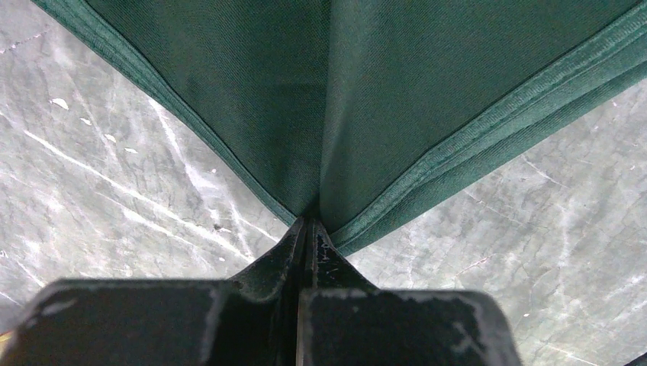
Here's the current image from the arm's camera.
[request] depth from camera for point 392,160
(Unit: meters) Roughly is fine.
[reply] From where the picture was taken, point 392,160 is about 0.12 m away.
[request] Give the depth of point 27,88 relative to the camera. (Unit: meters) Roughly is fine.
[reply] The camera is separated from point 27,88 by 0.13 m.
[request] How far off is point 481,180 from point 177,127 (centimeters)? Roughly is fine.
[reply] As the crow flies, point 177,127 to point 481,180 is 13 cm.
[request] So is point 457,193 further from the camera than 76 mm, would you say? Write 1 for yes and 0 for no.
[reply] 1
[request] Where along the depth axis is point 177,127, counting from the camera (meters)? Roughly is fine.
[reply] Measured from the camera, point 177,127 is 0.13 m away.
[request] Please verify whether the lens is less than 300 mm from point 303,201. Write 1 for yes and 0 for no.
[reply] 1
